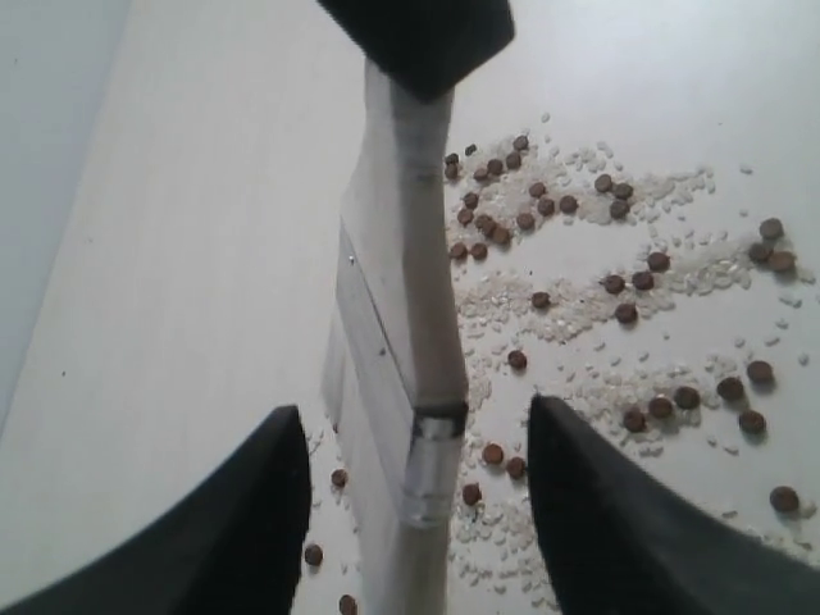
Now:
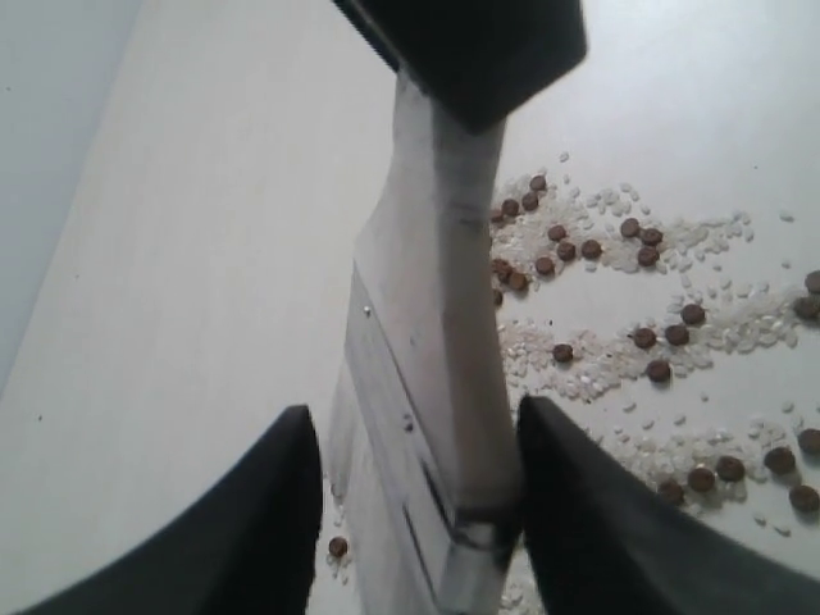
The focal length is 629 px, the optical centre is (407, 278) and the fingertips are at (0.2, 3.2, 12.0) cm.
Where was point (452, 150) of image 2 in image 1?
[407, 118]
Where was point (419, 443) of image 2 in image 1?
[389, 363]
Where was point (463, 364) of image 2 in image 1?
[422, 295]
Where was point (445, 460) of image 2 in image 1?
[406, 373]
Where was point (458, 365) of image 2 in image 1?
[418, 296]
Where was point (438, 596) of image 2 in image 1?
[405, 484]
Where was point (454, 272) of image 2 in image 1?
[414, 219]
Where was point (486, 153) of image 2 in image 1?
[436, 119]
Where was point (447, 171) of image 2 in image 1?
[405, 135]
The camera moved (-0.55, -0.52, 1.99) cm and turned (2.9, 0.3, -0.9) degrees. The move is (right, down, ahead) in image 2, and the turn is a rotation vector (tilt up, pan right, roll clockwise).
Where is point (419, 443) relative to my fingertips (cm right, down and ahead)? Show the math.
Match in image 1: (389, 363)
Lens distortion: small
With the camera's turn undone = (389, 363) rotated by (-2.9, -0.3, 0.9) degrees = (384, 395)
Shift in y = 395 - 443 = -48 px
Pixels from centre = 395 - 278 = 117 px
Depth = (focal length * move down - pixels from centre * move ahead) / shift = (629 * (-0.52) - 117 * 1.99) / (-48) = (-327.08 - 232.83) / (-48) = -559.91 / (-48) = 11.7 cm
Right of the camera = (x - centre x) * depth / focal length = (419 - 407) * 11.7 / 629 = 0.2 cm
Down from the camera = (y - centre y) * depth / focal length = (443 - 278) * 11.7 / 629 = 3.1 cm
Offset = (right, down, depth) - fingertips = (0.2, 3.1, 11.7) - (0.2, 3.2, 12.0) = (0.0, -0.1, -0.3) cm
Between the fingers? yes
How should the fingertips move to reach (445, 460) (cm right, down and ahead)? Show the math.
Match in image 1: (406, 373)
Lens distortion: small
With the camera's turn undone = (406, 373) rotated by (-2.9, -0.3, 0.9) degrees = (401, 406)
Shift in y = 406 - 460 = -54 px
Pixels from centre = 406 - 278 = 128 px
Depth = (focal length * move down - pixels from centre * move ahead) / shift = (629 * (-0.52) - 128 * 1.99) / (-54) = (-327.08 - 254.72) / (-54) = -581.8 / (-54) = 10.8 cm
Right of the camera = (x - centre x) * depth / focal length = (445 - 407) * 10.8 / 629 = 0.7 cm
Down from the camera = (y - centre y) * depth / focal length = (460 - 278) * 10.8 / 629 = 3.1 cm
Offset = (right, down, depth) - fingertips = (0.7, 3.1, 10.8) - (0.2, 3.2, 12.0) = (0.5, -0.1, -1.2) cm
Between the fingers? yes
